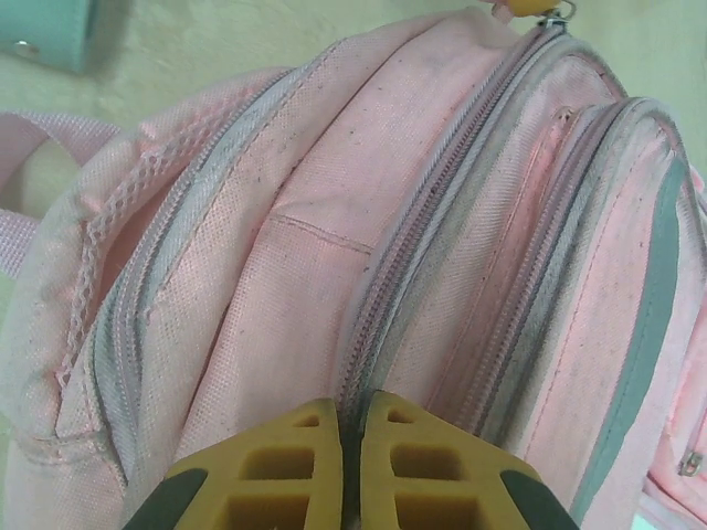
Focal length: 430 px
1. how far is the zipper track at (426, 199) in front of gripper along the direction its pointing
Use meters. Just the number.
0.021
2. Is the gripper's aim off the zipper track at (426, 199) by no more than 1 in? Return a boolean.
false
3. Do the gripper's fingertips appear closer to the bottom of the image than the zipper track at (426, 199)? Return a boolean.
true
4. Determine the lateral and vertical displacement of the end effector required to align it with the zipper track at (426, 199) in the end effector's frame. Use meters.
right: 0.014; up: 0.045
